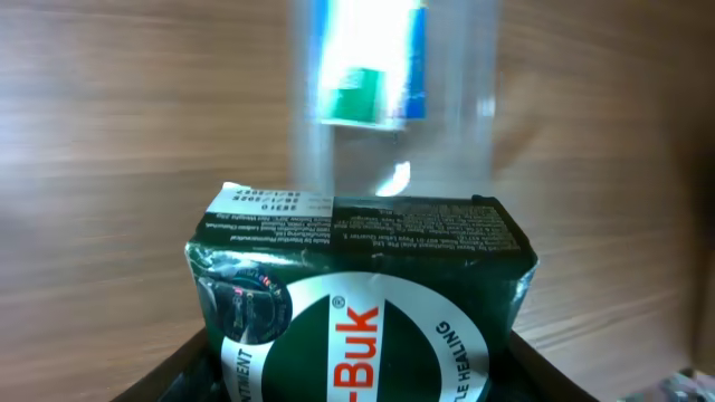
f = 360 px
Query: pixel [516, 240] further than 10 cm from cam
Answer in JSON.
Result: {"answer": false}
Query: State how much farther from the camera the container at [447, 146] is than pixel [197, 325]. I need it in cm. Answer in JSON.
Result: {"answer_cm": 7.4}
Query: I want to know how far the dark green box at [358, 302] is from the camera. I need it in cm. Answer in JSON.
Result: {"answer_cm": 6.4}
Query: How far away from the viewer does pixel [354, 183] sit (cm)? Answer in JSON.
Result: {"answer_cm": 34.0}
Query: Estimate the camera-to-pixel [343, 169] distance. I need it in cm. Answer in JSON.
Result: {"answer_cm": 33.3}
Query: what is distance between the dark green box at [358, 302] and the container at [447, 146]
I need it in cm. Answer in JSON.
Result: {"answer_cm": 33.3}
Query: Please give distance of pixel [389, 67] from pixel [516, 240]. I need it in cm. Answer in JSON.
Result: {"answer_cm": 17.9}
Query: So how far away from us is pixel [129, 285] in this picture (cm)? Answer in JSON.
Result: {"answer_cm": 27.6}
